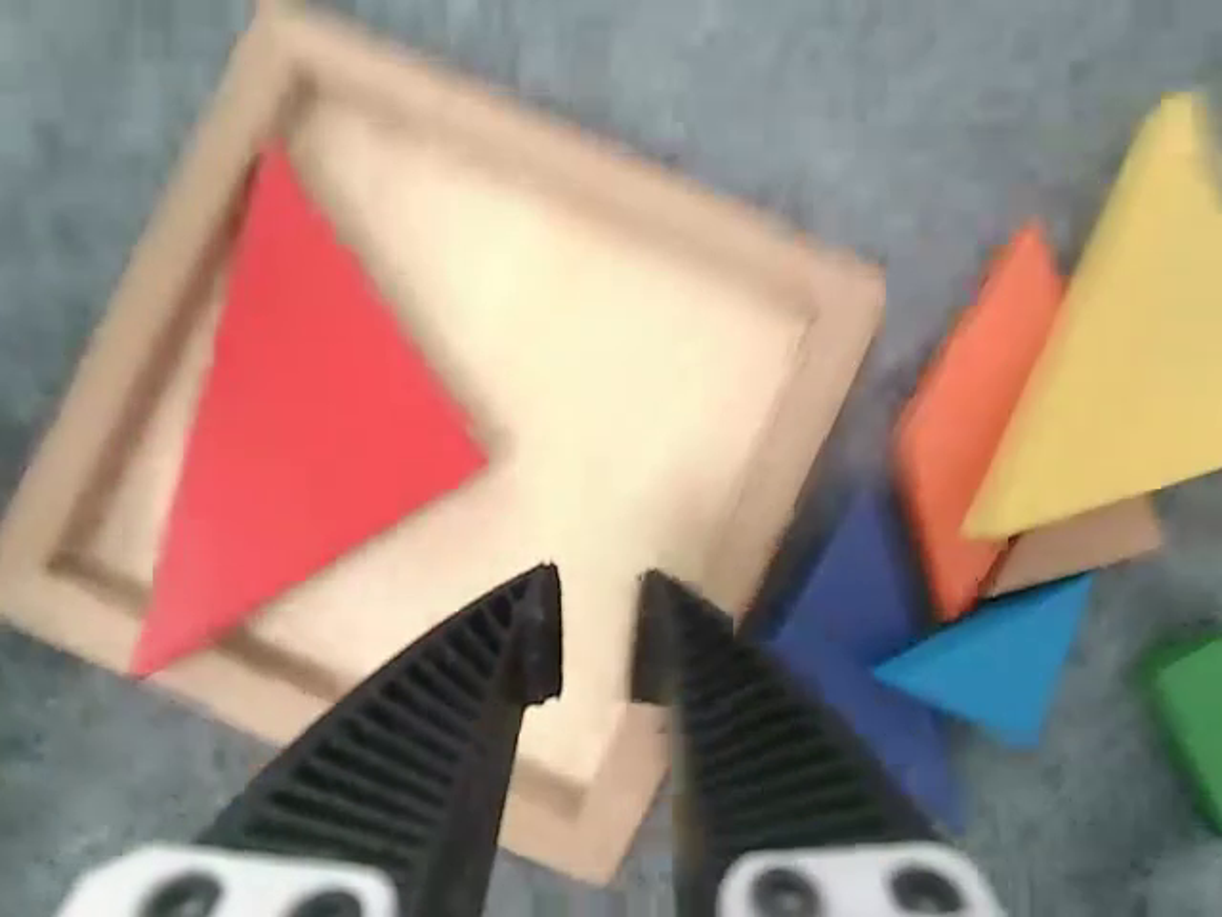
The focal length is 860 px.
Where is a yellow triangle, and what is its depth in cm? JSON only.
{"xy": [1127, 365], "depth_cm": 15.1}
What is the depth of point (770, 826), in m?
0.083
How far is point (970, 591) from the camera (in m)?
0.157
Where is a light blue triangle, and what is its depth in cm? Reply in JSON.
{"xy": [986, 652], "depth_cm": 15.4}
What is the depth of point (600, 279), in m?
0.162
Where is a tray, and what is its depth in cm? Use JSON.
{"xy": [823, 373], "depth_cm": 15.8}
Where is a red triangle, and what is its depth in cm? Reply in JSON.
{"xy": [289, 421], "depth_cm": 15.8}
